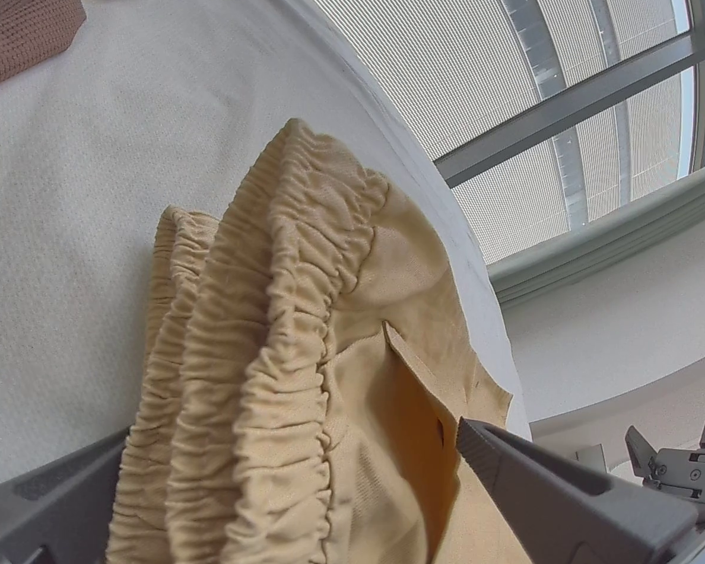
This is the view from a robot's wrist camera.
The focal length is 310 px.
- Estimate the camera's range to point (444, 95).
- 1162 millimetres
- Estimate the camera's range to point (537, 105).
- 1201 millimetres
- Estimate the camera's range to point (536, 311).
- 1887 millimetres
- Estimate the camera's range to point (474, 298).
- 611 millimetres
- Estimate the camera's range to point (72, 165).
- 70 millimetres
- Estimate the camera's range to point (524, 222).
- 1605 millimetres
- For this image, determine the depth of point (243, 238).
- 63 millimetres
